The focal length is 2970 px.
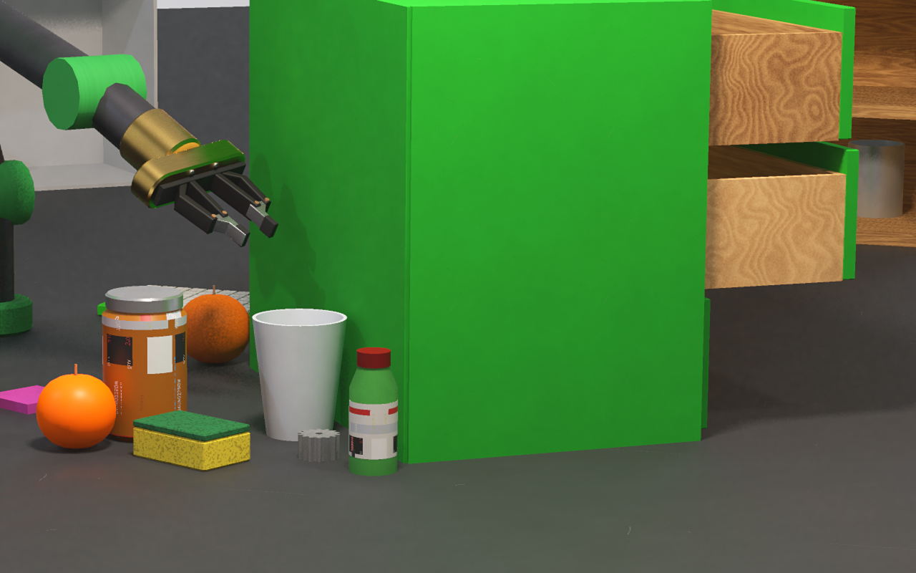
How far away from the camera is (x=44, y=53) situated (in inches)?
117.12

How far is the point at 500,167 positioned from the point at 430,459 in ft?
0.882

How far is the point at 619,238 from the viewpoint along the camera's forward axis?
269.7cm

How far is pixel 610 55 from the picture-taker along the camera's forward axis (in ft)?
8.738

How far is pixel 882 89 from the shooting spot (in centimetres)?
407.6

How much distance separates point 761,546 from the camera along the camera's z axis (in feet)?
7.829

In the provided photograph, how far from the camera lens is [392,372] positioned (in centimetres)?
267.2

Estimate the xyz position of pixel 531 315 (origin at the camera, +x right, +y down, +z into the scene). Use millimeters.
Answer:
(66, 26, 2677)

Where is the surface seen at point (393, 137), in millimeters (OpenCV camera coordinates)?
(-57, -132, 2637)

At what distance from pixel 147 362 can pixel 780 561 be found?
667 millimetres

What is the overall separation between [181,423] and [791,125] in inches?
24.68

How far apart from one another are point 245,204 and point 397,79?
300 mm

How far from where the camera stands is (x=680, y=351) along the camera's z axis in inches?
107.81

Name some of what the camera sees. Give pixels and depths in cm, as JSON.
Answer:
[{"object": "gear", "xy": [318, 445], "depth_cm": 265.5}, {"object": "cup", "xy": [298, 368], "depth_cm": 272.0}]

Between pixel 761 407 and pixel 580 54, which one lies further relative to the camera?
pixel 761 407

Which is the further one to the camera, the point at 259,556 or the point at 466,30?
the point at 466,30

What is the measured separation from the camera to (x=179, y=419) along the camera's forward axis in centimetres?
267.2

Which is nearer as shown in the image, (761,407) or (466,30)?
(466,30)
